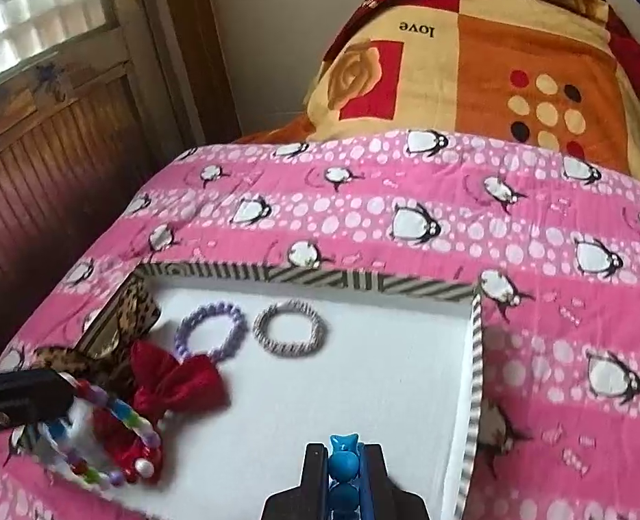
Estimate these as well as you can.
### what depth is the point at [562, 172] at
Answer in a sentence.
I'd say 43.9 centimeters.

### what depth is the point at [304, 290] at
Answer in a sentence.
I'd say 37.0 centimeters.

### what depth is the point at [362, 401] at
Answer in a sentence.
I'd say 28.6 centimeters.

